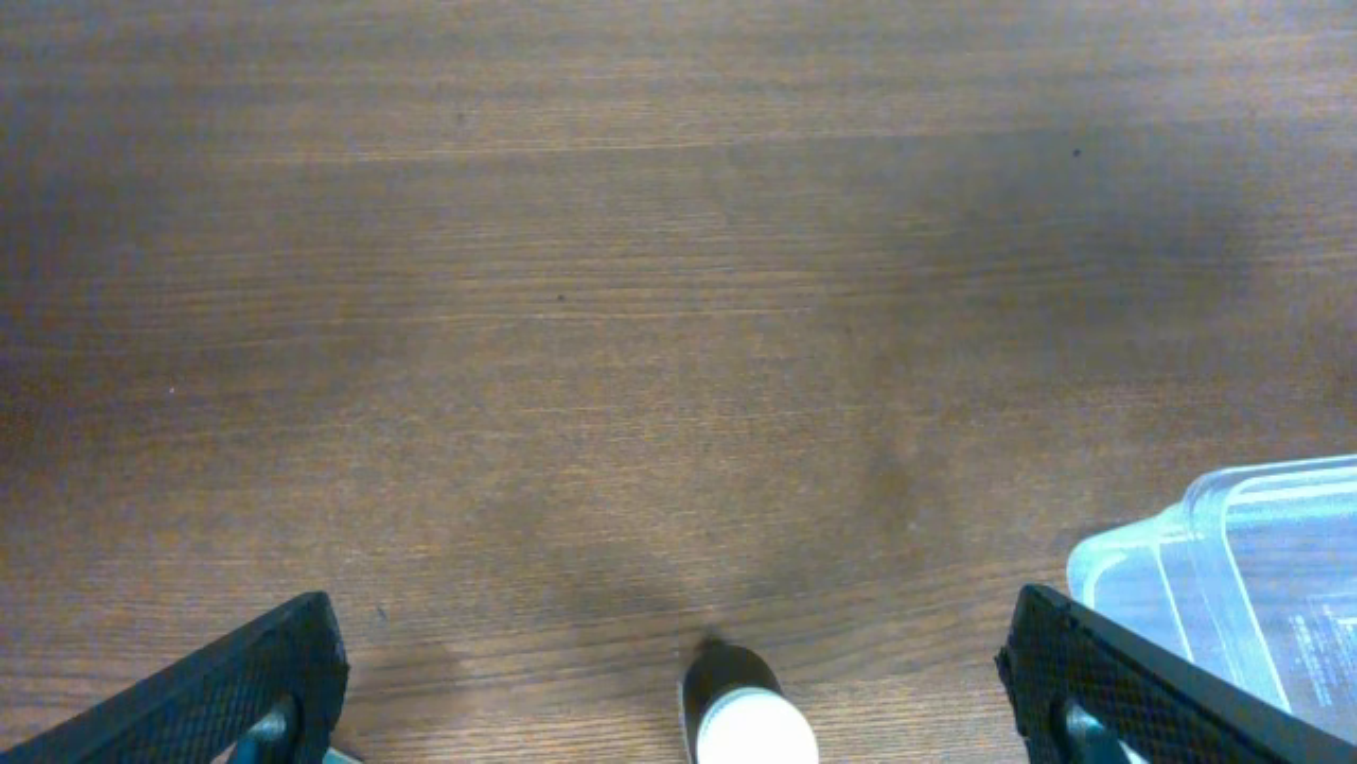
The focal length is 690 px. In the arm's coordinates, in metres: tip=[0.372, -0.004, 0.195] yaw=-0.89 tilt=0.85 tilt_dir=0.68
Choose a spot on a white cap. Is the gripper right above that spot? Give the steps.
White cap: pixel (755, 731)
Where the gripper would land: (672, 655)
Gap right in the image ≈ 0.022 m
Gap up in the image ≈ -0.020 m
Image right, in the arm's axes = (cos(yaw), sin(yaw)) = (cos(-0.89), sin(-0.89)) = (0.629, -0.777)
Image up, in the arm's axes = (-sin(yaw), cos(yaw)) = (0.777, 0.629)
Move = gap right · image right + gap up · image up = 0.022 · (0.629, -0.777) + (-0.020) · (0.777, 0.629) = (-0.002, -0.030) m
New position = tip + move = (0.372, -0.004) + (-0.002, -0.030) = (0.370, -0.034) m
Length of the move = √((-0.002)² + (-0.030)²) = 0.030 m
Lined up (within 0.02 m)? 0.030 ≥ 0.02, so no
